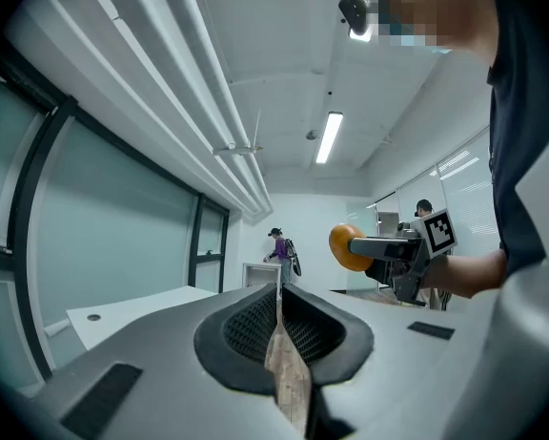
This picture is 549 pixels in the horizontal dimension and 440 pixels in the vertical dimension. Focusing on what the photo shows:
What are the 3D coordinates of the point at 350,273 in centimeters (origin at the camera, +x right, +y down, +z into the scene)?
(186.2, 134.2, 320.6)

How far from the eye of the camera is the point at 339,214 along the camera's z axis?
141.20 inches

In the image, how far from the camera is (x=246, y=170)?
189.9 centimetres

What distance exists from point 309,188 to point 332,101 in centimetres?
222.4

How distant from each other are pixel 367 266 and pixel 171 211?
6.017ft

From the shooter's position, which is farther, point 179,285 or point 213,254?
point 213,254

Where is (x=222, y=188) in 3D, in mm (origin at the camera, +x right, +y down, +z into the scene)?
(-758, -454, 1998)

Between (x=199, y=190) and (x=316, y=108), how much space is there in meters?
2.368

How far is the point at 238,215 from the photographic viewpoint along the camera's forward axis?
2796 mm

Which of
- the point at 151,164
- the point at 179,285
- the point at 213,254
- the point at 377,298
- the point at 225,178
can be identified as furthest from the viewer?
the point at 377,298

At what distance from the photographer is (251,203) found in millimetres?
3123

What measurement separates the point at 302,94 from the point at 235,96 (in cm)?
108.7

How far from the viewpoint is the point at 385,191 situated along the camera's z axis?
2.997 meters

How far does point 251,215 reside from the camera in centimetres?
362.0

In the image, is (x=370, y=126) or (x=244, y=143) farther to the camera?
(x=370, y=126)

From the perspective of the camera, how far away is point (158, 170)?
118.8 cm

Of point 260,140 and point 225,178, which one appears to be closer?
point 225,178

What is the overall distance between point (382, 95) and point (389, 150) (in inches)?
57.64

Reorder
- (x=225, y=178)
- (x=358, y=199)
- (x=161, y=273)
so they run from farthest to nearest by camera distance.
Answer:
(x=358, y=199)
(x=225, y=178)
(x=161, y=273)

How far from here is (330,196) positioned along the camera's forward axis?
371.5 centimetres

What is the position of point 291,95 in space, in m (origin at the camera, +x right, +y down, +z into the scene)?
(0.261, -2.026, 1.878)

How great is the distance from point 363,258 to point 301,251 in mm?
3385

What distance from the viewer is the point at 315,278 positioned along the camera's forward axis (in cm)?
332.2
